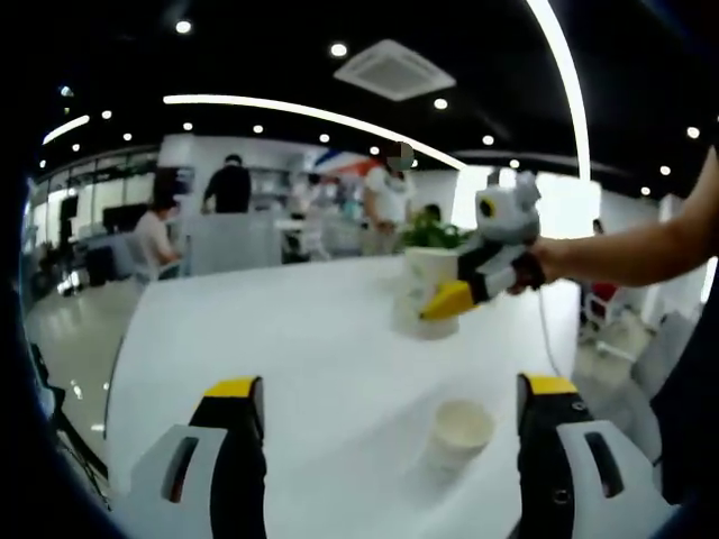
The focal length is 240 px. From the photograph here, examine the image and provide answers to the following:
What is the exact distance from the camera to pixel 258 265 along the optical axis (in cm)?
103.3

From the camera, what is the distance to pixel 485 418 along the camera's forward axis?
0.718ft

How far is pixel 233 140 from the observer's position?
3.559 meters

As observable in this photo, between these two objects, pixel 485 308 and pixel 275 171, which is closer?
pixel 485 308

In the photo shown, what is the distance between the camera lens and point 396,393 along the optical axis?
0.400 meters

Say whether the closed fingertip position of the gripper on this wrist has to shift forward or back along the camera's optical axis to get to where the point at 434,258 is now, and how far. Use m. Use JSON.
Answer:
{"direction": "forward", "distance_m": 0.094}

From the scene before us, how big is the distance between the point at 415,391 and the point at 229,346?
41.3 centimetres

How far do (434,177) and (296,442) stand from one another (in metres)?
6.961

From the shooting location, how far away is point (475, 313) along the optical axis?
2.593ft

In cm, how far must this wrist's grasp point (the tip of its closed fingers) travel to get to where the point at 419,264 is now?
12.2

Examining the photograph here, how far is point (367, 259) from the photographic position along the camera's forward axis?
4.616 ft

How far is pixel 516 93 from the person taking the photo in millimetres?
2064

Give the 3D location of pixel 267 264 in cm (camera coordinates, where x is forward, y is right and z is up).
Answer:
(106.7, -56.5, 5.7)

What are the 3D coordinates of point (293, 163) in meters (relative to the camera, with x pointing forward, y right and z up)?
(4.615, -2.006, 2.496)

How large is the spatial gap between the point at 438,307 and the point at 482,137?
5.047 meters

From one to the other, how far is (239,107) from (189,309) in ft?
16.023

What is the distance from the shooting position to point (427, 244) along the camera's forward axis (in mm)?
823

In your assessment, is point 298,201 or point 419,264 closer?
point 419,264

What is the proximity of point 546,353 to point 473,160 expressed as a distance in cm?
608.8

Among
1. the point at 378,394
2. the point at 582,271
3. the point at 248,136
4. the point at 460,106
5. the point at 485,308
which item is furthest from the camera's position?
the point at 248,136

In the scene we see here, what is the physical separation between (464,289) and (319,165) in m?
5.724

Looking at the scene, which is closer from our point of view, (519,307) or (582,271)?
(582,271)

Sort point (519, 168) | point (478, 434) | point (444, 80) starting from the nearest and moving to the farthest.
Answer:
1. point (478, 434)
2. point (444, 80)
3. point (519, 168)

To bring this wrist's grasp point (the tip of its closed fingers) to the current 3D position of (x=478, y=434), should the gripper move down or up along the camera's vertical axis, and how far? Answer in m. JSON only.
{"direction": "down", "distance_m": 0.114}

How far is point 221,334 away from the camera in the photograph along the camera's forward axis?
48.0 cm

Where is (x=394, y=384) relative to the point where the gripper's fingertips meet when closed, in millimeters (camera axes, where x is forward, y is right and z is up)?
(299, 22, -155)

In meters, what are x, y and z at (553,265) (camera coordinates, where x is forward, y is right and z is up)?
(0.247, 0.212, 0.013)
